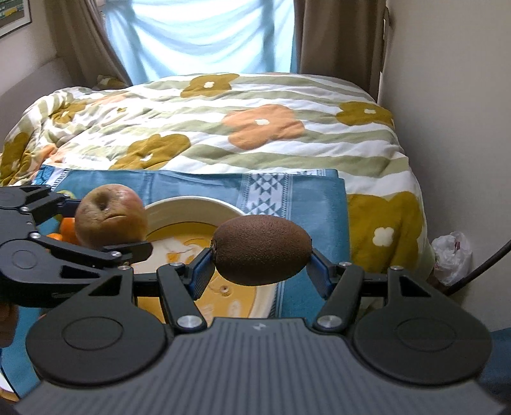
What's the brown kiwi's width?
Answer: It's about 5.6cm across.
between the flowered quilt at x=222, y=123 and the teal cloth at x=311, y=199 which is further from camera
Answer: That would be the flowered quilt.
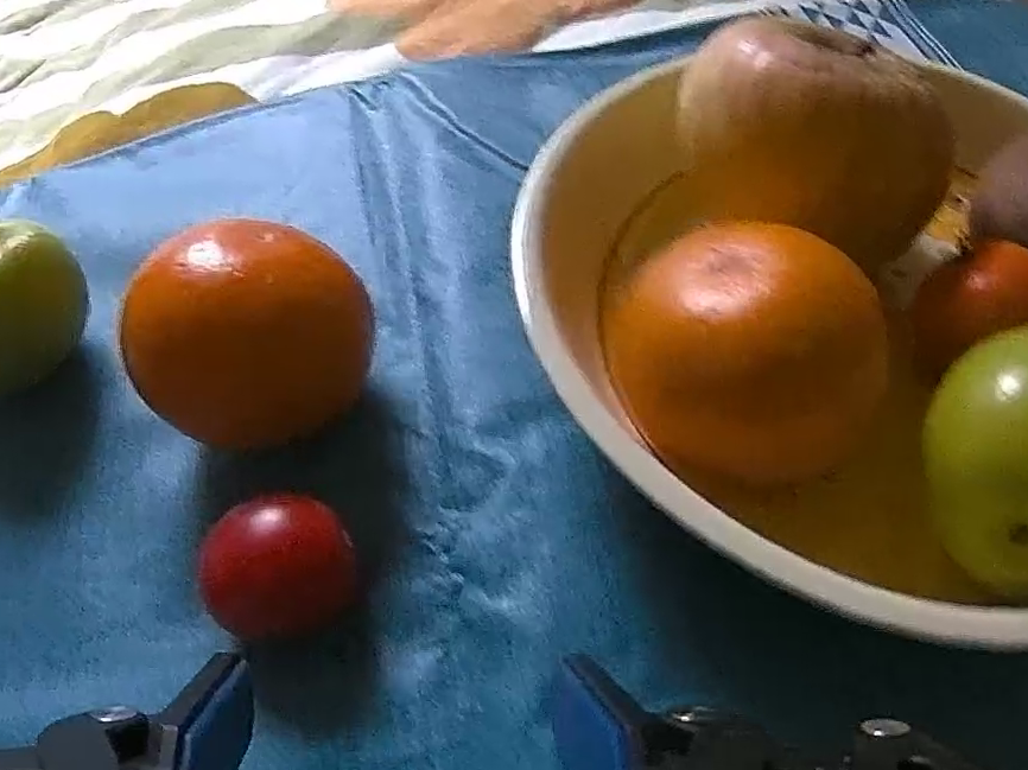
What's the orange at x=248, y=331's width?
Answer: It's about 5.9cm across.
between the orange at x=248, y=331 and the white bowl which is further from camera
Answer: That would be the white bowl.
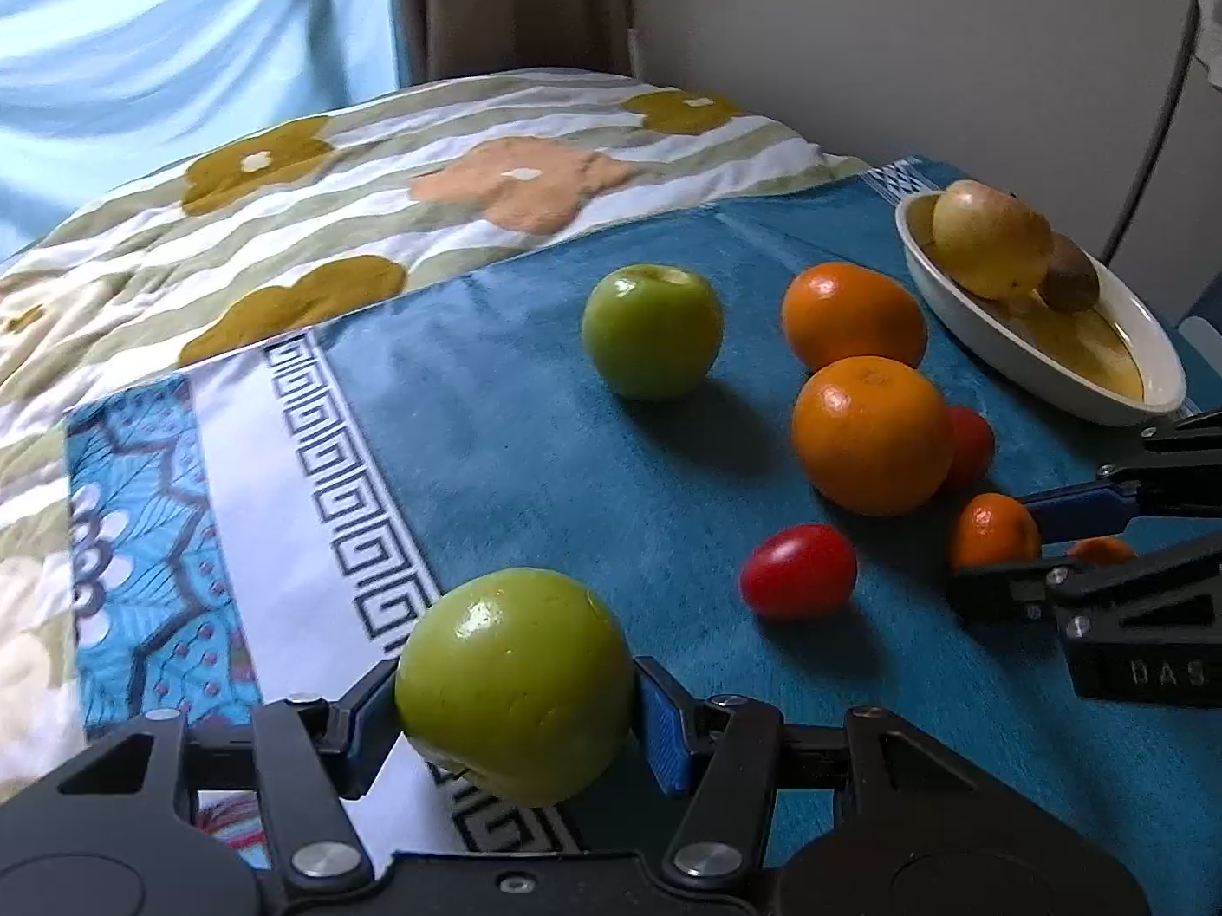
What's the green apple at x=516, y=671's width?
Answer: It's about 4.8cm across.
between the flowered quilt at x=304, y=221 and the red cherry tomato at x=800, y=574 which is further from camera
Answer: That would be the flowered quilt.
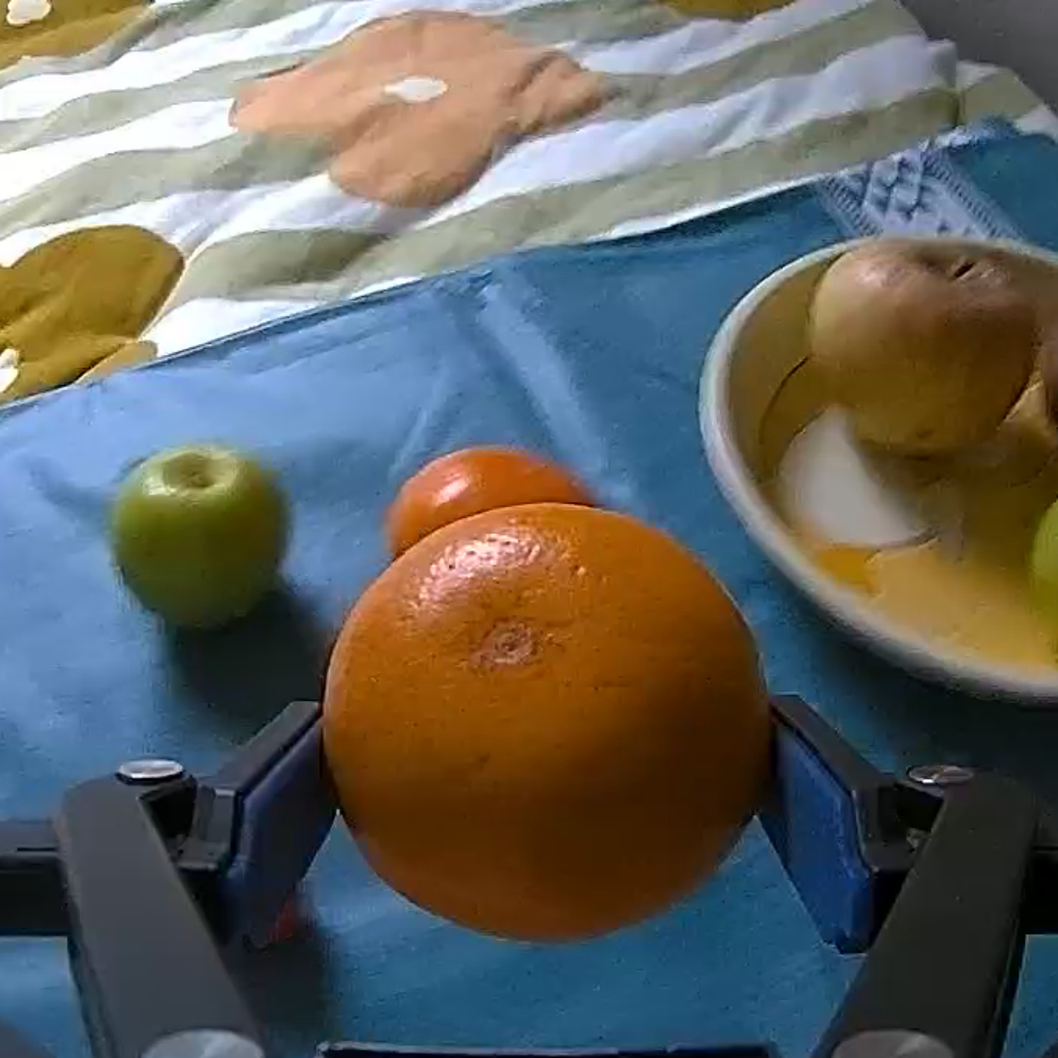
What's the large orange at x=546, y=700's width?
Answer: It's about 5.0cm across.
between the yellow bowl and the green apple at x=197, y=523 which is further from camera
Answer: That would be the yellow bowl.
